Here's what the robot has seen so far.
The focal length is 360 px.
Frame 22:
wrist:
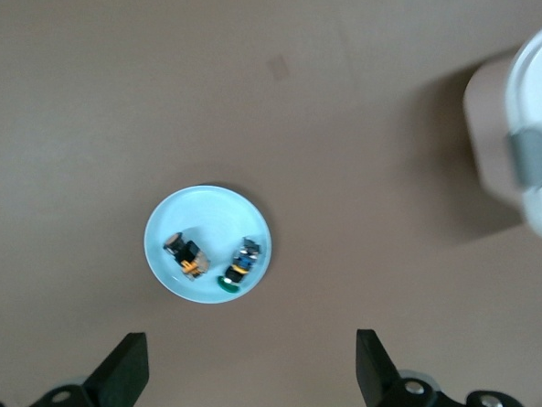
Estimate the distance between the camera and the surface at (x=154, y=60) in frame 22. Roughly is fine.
48cm
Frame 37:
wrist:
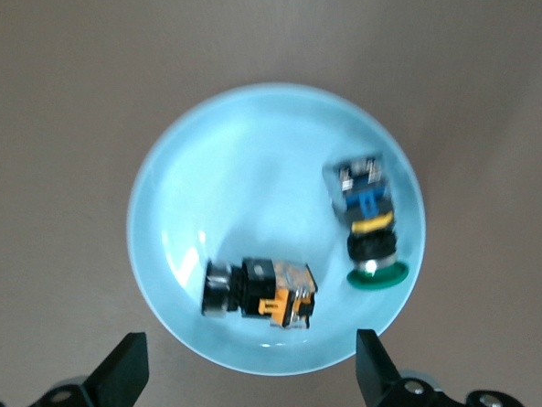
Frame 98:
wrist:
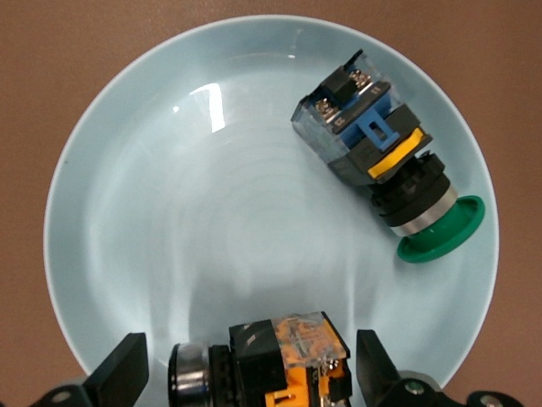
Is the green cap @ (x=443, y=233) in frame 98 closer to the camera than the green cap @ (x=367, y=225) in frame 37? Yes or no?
yes
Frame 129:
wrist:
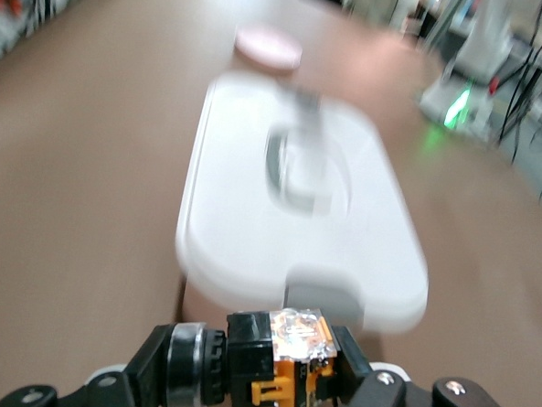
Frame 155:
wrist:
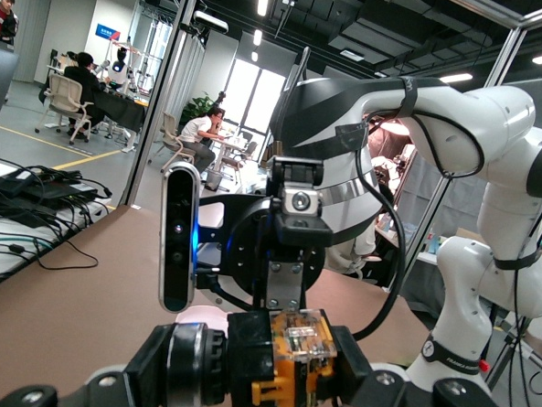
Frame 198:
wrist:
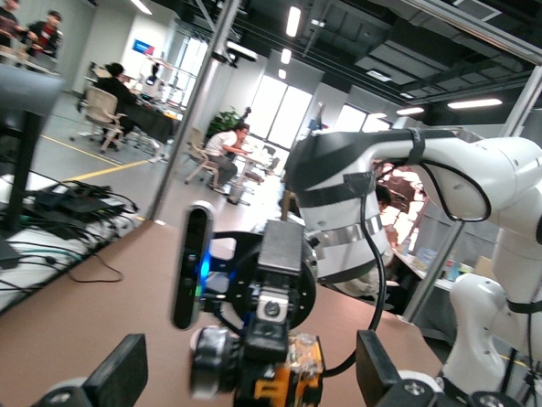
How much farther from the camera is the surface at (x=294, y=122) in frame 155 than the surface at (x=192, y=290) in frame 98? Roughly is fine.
25cm
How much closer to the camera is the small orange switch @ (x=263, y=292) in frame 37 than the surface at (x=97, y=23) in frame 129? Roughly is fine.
59cm
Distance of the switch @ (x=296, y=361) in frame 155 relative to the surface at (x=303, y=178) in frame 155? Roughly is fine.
9cm
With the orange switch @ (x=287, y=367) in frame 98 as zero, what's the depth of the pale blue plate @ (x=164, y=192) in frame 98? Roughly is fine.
4cm
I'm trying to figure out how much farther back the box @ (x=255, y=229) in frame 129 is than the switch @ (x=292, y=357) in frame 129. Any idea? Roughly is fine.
19cm
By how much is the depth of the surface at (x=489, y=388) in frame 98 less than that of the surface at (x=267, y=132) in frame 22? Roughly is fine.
34cm
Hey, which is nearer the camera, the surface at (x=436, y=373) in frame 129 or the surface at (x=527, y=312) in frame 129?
the surface at (x=436, y=373) in frame 129
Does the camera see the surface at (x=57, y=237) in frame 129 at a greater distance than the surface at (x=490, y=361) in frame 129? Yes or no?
no
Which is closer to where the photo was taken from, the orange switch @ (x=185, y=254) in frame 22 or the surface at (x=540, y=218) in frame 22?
the surface at (x=540, y=218) in frame 22
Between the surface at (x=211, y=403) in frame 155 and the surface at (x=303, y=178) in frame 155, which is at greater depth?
the surface at (x=303, y=178) in frame 155
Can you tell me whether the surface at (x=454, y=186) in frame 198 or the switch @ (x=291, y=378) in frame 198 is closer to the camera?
the switch @ (x=291, y=378) in frame 198
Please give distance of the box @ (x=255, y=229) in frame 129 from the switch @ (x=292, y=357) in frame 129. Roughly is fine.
19cm
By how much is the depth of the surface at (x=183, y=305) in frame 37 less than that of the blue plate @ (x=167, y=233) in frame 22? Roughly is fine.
30cm
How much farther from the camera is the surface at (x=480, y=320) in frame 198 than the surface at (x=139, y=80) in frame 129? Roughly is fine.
11cm
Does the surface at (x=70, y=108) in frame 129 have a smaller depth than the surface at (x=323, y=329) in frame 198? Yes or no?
yes
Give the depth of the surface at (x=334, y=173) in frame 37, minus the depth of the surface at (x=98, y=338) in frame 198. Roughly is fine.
-53cm
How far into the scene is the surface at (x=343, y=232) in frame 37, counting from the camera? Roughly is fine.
24cm
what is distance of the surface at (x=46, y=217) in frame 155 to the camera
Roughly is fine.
103cm
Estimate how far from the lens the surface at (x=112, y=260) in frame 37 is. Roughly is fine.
24cm
